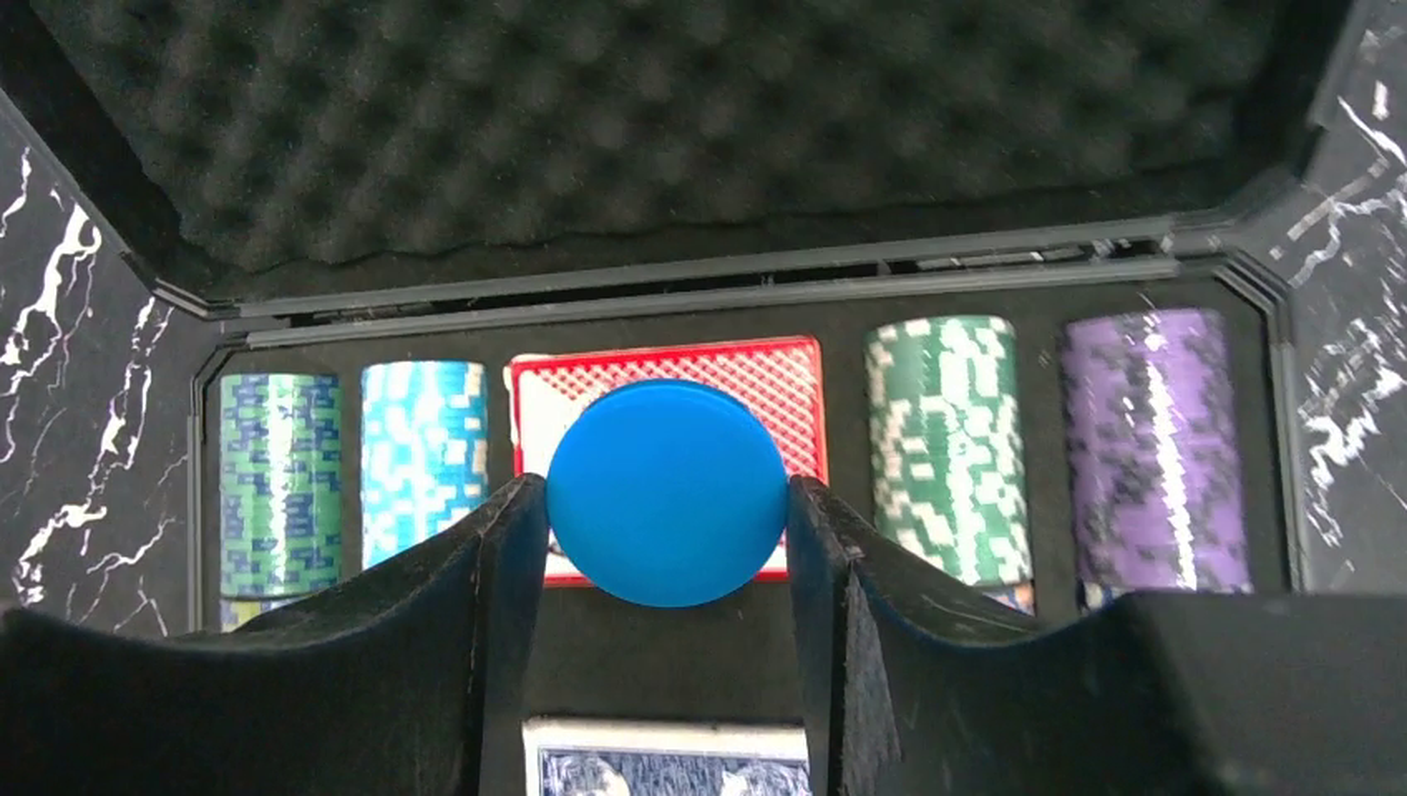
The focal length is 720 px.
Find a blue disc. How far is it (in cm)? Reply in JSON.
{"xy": [666, 473], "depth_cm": 13.8}
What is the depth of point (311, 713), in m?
0.05
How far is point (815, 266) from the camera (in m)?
0.20
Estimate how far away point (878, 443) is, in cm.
19.2
